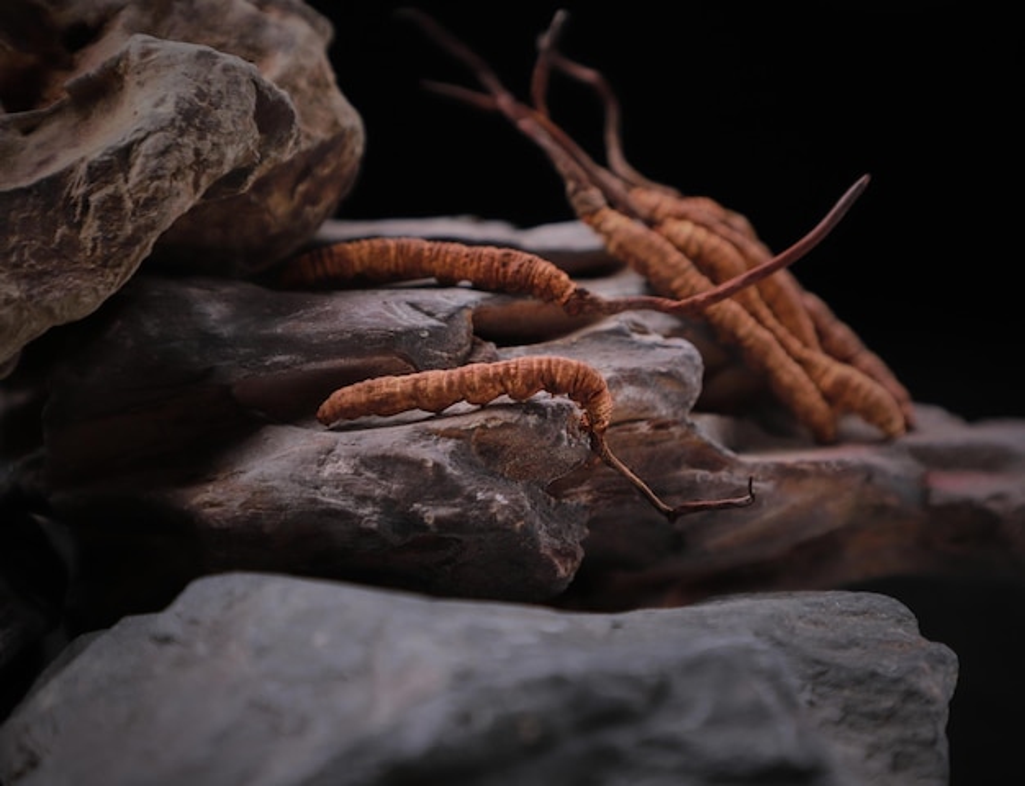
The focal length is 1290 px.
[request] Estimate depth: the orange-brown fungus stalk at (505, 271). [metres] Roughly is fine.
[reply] Somewhere near 0.21 m.
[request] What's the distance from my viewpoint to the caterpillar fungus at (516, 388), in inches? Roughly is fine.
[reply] Estimated at 7 in.
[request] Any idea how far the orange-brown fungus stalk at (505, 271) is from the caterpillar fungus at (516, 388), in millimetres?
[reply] My estimate is 32 mm.
